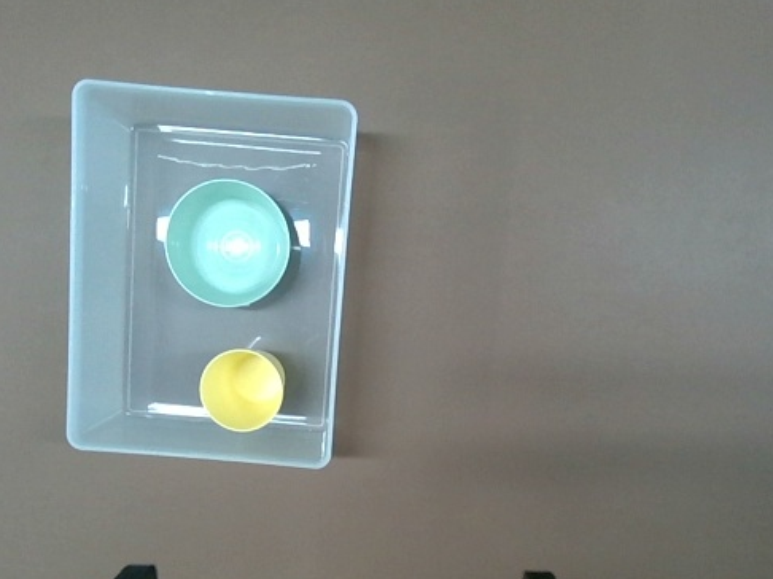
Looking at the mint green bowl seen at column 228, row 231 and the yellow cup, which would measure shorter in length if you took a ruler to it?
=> The yellow cup
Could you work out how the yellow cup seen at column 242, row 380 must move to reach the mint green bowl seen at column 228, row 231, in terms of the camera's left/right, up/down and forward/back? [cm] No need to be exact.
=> Left 2 cm, then up 15 cm, then forward 2 cm
